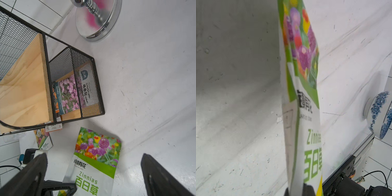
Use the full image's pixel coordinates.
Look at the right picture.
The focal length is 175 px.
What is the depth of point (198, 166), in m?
0.135
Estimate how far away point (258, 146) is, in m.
0.183
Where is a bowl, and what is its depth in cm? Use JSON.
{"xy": [382, 114], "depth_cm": 42.3}
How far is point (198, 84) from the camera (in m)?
0.114
